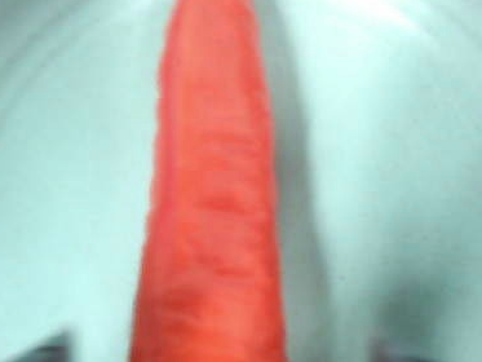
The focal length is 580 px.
to avoid bumping into the plate at pixel (x=447, y=117), should the gripper go left or right? Left
If the goal is to close the gap to the carrot at pixel (x=213, y=285), should the gripper travel up or down in the image? Up
Moving forward 6 centimeters, would the gripper's fingertips go farther than the plate at pixel (x=447, y=117)? (yes/no) Yes
Would a person carrying the plate at pixel (x=447, y=117) over to the carrot at pixel (x=213, y=285) have to move it toward the right or the left side of the photo? Left
